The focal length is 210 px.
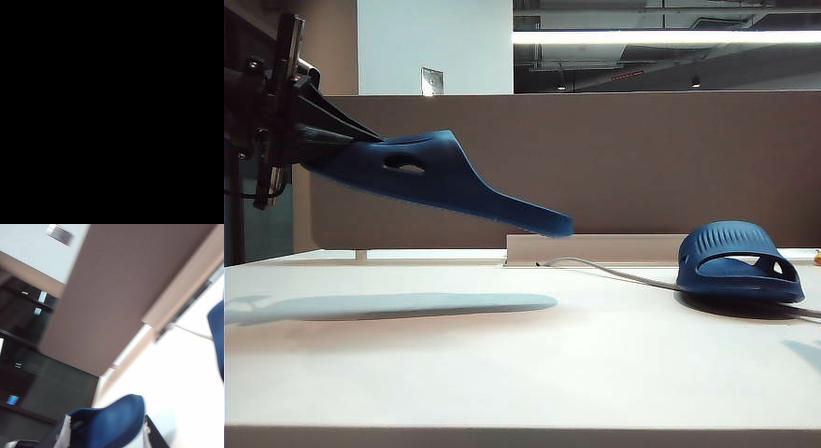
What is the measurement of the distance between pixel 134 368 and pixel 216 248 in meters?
0.440

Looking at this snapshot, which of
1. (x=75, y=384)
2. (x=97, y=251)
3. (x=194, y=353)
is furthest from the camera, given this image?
(x=75, y=384)

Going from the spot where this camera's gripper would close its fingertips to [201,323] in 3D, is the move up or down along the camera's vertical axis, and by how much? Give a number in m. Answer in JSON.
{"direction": "up", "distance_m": 0.065}

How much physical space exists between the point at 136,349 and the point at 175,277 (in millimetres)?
318

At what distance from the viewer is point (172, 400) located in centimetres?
43.4

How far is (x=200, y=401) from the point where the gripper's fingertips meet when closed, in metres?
0.310

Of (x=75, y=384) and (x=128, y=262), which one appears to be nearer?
(x=128, y=262)

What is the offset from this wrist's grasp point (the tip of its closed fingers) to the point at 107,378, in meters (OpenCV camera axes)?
(-0.021, 0.167, 0.920)

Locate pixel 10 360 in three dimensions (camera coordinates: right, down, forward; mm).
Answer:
(-1624, 394, 3552)

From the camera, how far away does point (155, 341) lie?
0.667 m

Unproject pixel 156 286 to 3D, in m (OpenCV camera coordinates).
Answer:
(0.141, -0.157, 0.670)

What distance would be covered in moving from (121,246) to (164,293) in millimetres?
187

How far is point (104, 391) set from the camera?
94.8 centimetres

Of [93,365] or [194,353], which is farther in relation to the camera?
[93,365]

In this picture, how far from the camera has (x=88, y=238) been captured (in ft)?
1.977

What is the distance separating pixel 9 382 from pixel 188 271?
3376 millimetres

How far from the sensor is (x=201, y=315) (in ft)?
1.584

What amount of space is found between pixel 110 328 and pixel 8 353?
3277 mm

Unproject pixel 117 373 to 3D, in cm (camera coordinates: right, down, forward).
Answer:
(2.5, 15.7, 89.6)

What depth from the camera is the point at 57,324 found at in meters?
0.834

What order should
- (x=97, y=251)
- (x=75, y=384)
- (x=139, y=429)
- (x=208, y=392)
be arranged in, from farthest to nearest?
1. (x=75, y=384)
2. (x=97, y=251)
3. (x=208, y=392)
4. (x=139, y=429)

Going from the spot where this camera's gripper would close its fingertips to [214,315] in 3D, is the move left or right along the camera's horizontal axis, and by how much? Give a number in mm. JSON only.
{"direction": "right", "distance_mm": 149}

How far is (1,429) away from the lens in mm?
2908

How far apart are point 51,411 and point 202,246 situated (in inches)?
126.53

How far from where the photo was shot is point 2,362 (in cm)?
350.3

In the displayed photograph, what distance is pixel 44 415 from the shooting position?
124.55 inches

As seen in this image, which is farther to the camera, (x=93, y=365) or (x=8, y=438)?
(x=8, y=438)
